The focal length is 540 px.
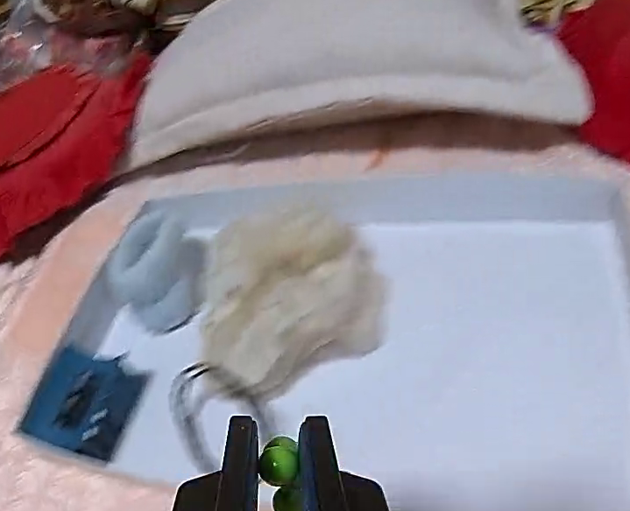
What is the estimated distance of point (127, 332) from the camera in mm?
340

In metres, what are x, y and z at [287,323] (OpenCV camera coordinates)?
(-0.014, 0.034, 0.271)

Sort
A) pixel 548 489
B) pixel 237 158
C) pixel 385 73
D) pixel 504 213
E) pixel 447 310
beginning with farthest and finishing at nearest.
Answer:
pixel 237 158 > pixel 385 73 > pixel 504 213 > pixel 447 310 > pixel 548 489

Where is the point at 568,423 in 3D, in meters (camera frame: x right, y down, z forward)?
(0.124, 0.078, 0.231)

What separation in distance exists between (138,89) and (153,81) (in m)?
0.01

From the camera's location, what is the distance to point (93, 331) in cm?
33.0

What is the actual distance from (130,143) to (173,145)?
0.135 feet

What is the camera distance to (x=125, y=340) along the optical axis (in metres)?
0.34

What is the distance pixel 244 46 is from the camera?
0.43 metres

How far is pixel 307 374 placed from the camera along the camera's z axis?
28.5 centimetres

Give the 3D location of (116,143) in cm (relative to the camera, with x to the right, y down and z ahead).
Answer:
(-17.1, -10.1, 44.5)

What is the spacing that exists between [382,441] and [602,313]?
0.468 ft

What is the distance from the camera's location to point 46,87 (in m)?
0.51

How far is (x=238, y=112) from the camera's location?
421mm

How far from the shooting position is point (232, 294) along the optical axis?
0.983 feet

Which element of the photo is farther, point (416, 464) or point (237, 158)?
point (237, 158)

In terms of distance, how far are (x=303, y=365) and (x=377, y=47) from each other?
0.24 m

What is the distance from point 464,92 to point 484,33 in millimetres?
53

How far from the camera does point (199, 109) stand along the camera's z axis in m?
0.43

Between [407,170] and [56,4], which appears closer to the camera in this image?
[407,170]

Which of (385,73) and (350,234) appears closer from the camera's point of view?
(350,234)

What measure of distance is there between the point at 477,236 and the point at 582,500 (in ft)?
0.58

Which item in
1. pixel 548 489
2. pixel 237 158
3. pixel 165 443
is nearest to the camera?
pixel 548 489
